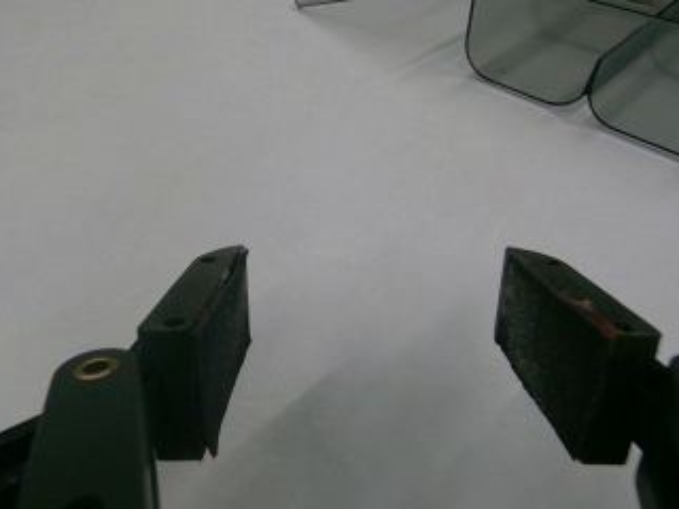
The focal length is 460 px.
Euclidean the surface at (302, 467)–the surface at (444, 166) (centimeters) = 12.2
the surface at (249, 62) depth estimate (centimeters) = 24.2
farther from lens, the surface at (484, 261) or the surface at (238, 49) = surface at (238, 49)
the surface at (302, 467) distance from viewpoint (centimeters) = 11.0
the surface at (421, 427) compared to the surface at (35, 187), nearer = surface at (421, 427)
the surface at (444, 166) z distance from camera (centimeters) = 18.1
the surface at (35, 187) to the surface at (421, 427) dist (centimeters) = 17.2
